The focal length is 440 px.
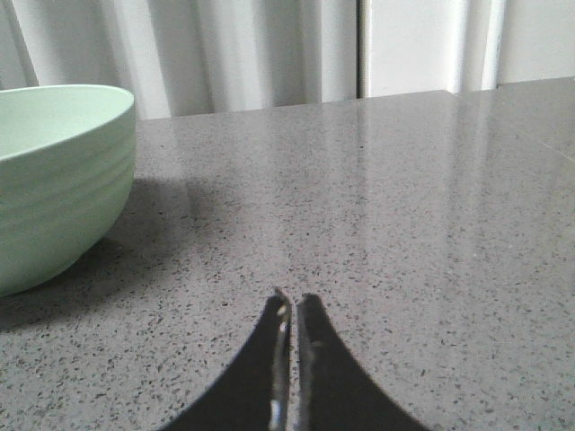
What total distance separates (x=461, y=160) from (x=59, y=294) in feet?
1.104

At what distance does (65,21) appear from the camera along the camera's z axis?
573 millimetres

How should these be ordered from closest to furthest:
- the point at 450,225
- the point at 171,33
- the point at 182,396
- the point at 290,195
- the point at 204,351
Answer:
the point at 182,396
the point at 204,351
the point at 450,225
the point at 290,195
the point at 171,33

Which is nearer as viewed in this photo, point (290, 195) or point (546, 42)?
point (290, 195)

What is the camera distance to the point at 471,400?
17.9 centimetres

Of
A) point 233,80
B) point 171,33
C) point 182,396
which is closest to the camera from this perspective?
point 182,396

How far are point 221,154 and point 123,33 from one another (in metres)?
0.260

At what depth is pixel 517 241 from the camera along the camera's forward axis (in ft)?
0.914

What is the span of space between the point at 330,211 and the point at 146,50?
40.0 cm

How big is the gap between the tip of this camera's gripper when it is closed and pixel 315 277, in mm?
143

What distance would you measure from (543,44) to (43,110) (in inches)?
24.20

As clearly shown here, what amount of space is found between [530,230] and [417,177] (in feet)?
0.351

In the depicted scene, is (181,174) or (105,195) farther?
(181,174)

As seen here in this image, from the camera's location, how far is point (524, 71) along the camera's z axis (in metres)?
0.623

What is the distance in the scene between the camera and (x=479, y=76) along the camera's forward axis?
0.609 meters

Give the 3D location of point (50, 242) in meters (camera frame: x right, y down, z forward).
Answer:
(-0.127, 0.019, 0.234)

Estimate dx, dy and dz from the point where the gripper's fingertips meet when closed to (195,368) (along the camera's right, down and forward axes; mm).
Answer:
(-45, 43, 87)

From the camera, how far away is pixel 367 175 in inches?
15.22

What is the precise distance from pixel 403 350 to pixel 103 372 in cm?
14.0

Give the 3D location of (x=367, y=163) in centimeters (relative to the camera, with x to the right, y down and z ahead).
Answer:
(7.2, -4.0, 41.2)

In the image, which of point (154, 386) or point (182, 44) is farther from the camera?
point (182, 44)

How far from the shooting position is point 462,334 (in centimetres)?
21.1

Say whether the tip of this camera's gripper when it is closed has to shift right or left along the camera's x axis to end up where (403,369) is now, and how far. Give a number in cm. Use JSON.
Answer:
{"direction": "right", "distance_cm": 4.9}

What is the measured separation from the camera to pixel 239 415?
0.217 feet

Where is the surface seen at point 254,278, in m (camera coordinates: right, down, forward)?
(-0.022, 0.044, 0.263)

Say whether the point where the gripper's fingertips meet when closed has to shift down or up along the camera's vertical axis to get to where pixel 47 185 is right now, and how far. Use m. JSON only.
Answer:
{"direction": "up", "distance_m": 0.042}

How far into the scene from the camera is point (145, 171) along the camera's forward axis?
43.7 centimetres
